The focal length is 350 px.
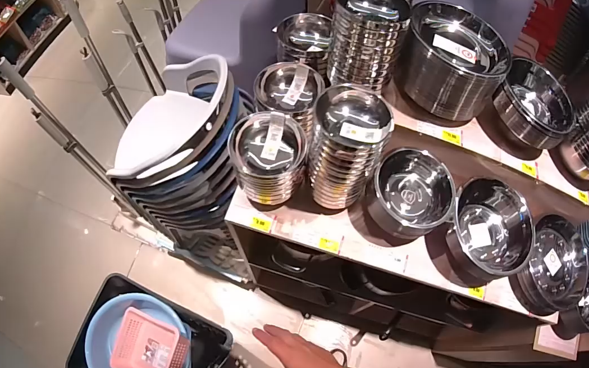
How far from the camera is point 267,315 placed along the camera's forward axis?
131.0 cm

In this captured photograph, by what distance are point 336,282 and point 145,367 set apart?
64.1cm

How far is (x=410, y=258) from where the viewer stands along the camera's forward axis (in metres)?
0.637

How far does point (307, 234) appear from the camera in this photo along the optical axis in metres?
0.650

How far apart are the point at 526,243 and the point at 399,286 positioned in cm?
37.3

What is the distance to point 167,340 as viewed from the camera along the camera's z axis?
80.5 cm

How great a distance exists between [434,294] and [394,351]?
0.550m

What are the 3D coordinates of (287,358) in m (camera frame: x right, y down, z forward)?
(-0.006, 0.247, 0.446)

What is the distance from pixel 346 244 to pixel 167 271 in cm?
98.0

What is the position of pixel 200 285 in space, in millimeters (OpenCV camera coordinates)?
(-381, 411, 1327)

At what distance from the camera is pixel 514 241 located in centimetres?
58.7

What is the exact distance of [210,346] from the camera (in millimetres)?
1180

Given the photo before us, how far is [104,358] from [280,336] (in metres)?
0.651

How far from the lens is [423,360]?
1195mm

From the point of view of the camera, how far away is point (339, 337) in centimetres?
125.7

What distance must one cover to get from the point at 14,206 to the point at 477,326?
274.4cm

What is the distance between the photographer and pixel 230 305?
51.50 inches

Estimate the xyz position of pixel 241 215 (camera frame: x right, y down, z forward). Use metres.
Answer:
(-0.102, 0.060, 0.661)
